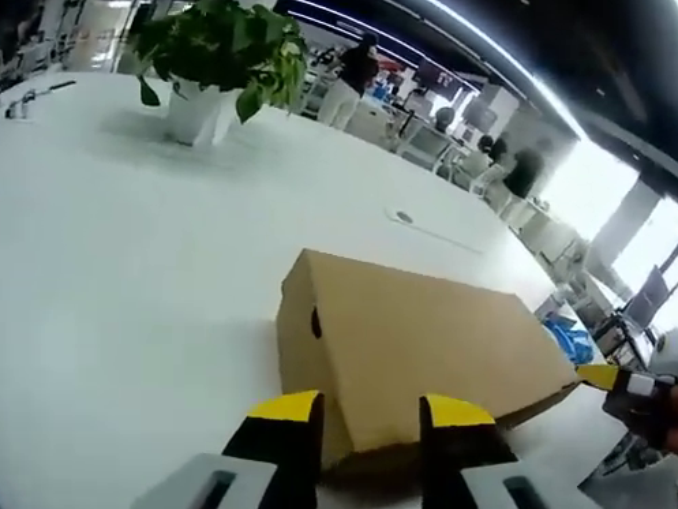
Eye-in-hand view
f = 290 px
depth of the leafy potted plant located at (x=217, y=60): 0.343 meters
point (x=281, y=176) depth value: 0.521 meters
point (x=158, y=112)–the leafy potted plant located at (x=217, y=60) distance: 0.324 meters
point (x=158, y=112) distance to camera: 0.540 meters
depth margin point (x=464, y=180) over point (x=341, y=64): 0.581 meters
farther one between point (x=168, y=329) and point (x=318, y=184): Point (x=318, y=184)
